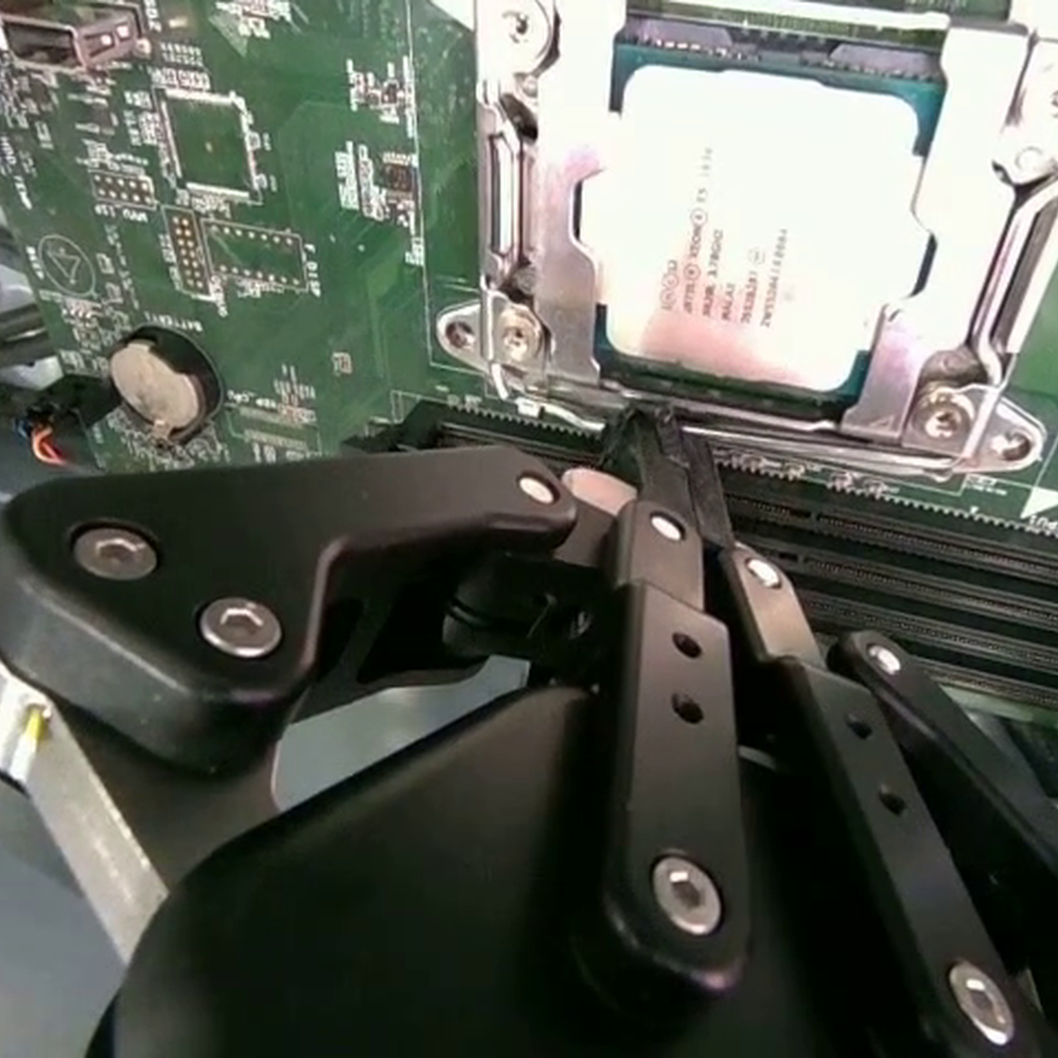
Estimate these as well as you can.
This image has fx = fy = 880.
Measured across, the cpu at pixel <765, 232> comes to 46 mm.
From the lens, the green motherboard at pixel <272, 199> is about 152 mm away.
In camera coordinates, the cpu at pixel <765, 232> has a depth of 124 mm.
